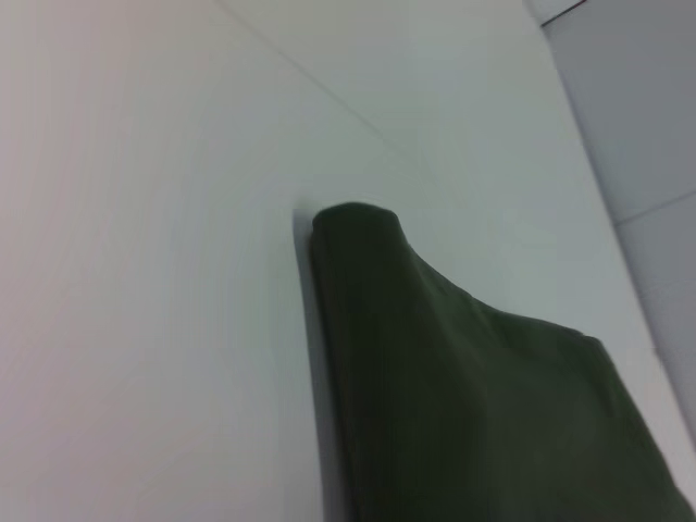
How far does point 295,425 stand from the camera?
0.813 feet

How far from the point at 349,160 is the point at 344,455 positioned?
17.4 centimetres

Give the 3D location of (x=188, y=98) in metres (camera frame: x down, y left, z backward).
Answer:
(-0.070, 0.063, -0.275)

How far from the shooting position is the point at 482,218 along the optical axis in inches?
20.54

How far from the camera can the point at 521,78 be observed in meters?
0.88

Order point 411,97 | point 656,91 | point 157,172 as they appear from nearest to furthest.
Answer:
point 157,172, point 411,97, point 656,91

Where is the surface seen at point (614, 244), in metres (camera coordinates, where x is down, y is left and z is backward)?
(-0.031, -0.380, -0.926)

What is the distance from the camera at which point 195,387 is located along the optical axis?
21.6cm

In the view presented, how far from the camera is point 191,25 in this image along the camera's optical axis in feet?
0.98

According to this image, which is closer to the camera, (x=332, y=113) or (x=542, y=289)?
(x=332, y=113)

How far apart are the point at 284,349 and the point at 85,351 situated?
0.09 meters

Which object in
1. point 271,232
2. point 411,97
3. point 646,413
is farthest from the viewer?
point 646,413

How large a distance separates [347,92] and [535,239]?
11.38 inches

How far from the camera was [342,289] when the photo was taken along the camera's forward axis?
281 mm

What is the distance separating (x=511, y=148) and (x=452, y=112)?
139 mm

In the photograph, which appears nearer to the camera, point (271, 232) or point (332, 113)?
point (271, 232)

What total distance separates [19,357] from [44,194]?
52 mm

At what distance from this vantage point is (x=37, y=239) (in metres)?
0.19

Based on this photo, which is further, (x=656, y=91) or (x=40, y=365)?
(x=656, y=91)

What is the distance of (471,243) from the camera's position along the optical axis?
0.48 metres

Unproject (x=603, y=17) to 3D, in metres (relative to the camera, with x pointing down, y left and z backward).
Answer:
(-0.392, -0.413, -1.053)

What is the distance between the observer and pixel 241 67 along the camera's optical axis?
12.55 inches
